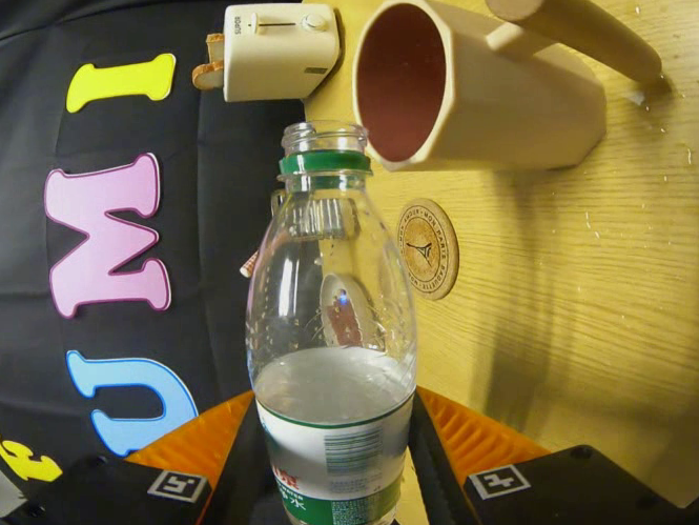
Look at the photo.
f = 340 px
What's the as-the-crow-flies distance from the toaster seen at [281, 51] to the bottle seen at [332, 325]?
about 18 inches
What is the distance between the spot at pixel [125, 88] and the spot at pixel [264, 343], measured point to point?
about 34 inches
Tell me how far into the scene the bottle seen at [332, 325] sits, measured from the camera.
about 4 inches
Between the spot at pixel [123, 142] and the spot at pixel [520, 483], how far is it?
about 33 inches
Please determine whether the spot at pixel [264, 343] is closer to the camera than the toaster seen at [281, 51].
yes
Give me the range from the camera to the spot at pixel [472, 207].
about 12 inches
what depth is the spot at pixel [567, 269] at
about 9 inches
Camera distance of the spot at pixel [125, 88]?
about 23 inches
